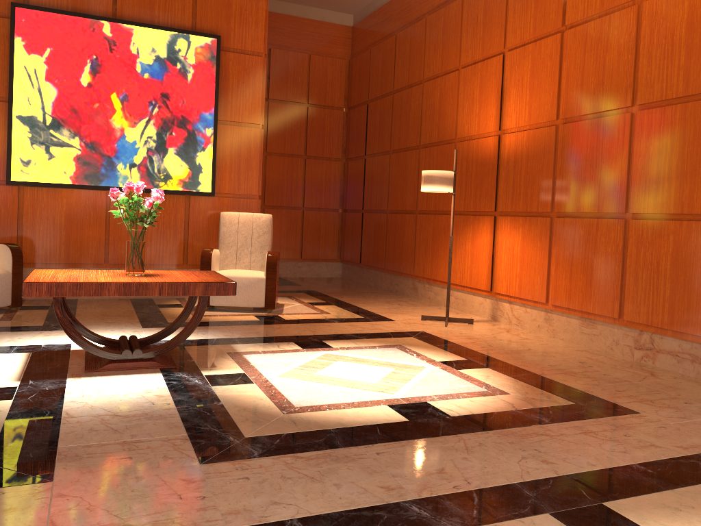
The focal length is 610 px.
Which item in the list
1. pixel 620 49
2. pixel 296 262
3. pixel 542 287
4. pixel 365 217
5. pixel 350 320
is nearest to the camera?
pixel 620 49

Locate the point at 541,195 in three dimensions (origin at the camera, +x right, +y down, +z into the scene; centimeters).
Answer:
(171, -38, 541)

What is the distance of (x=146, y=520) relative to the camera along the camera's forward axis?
6.13 feet

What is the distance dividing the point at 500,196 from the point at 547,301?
1183mm

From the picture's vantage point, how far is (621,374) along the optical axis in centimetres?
404

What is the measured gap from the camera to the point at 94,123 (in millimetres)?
6121

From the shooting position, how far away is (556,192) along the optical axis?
523 centimetres

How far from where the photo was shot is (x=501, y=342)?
16.2 ft

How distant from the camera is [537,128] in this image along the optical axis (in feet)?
18.1

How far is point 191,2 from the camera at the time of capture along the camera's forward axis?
650cm

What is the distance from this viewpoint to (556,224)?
5.22 m

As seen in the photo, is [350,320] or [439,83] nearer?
[350,320]

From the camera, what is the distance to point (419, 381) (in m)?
3.65

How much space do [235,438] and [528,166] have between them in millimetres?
3979

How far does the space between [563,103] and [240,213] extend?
130 inches

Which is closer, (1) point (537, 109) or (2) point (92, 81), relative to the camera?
(1) point (537, 109)

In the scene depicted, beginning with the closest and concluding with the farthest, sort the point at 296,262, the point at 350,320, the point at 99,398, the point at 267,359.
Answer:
1. the point at 99,398
2. the point at 267,359
3. the point at 350,320
4. the point at 296,262

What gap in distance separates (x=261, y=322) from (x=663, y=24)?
3.90 meters

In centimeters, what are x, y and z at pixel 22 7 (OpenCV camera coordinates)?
(-314, -221, 582)

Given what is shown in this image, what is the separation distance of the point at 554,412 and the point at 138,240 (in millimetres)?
2631

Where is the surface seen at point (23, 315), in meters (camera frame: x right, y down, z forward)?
(-2.80, 0.66, 5.19)

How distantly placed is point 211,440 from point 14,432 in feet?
2.71

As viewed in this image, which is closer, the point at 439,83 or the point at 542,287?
the point at 542,287
